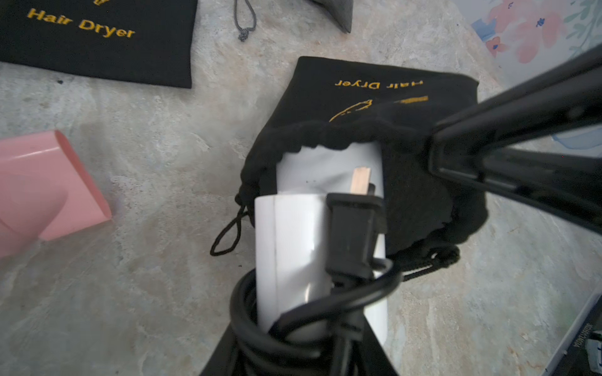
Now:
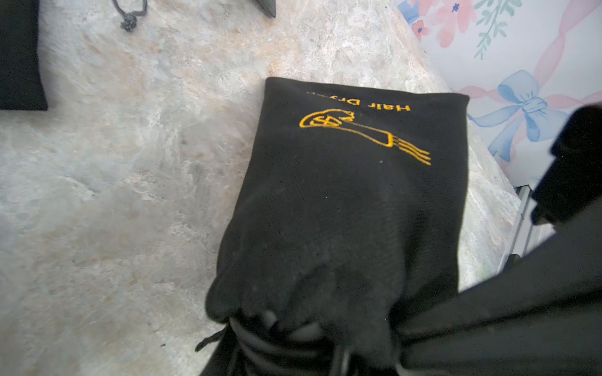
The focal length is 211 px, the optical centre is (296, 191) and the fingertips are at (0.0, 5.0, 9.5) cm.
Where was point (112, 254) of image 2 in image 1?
[215, 191]
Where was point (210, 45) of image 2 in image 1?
[296, 52]
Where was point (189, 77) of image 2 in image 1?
[279, 75]
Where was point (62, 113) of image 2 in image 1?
[197, 92]
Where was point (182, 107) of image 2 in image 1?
[272, 96]
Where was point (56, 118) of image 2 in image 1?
[193, 95]
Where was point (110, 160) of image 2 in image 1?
[221, 127]
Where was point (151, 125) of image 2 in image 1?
[249, 106]
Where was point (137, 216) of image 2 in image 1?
[233, 168]
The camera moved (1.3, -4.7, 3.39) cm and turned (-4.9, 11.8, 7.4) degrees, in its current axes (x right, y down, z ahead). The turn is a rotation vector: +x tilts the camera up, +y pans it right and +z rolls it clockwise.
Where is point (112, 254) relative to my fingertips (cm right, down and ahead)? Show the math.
Same point in image 1: (215, 191)
Lens distortion: small
Corrected for the turn = (215, 191) rotated by (4.9, -11.8, -7.4) degrees = (159, 187)
Disparity in y = 187 - 254 = -67 px
Pixels from centre = 187 - 191 = -4 px
Depth = (focal length × move down - pixels from centre × move ahead) / disparity = (211 × (-4.7) - (-4) × 3.39) / (-67) = (-991.7 - (-13.56)) / (-67) = -978.14 / (-67) = 14.6 cm
Right of the camera ≈ -12.8 cm
Down from the camera ≈ 4.1 cm
Offset = (right, down, depth) - fingertips = (-12.8, 4.1, 14.6) - (0.0, 5.0, 9.5) = (-12.8, -0.9, 5.1) cm
Between the fingers? no
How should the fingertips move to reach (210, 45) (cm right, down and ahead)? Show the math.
Same point in image 1: (296, 52)
Lens distortion: small, but non-square pixels can throw off triangulation
Estimated depth ≈ 23.4 cm
Right of the camera ≈ -9.6 cm
Down from the camera ≈ -15.3 cm
Offset = (right, down, depth) - fingertips = (-9.6, -15.3, 23.4) - (0.0, 5.0, 9.5) = (-9.6, -20.3, 13.9) cm
Between the fingers? no
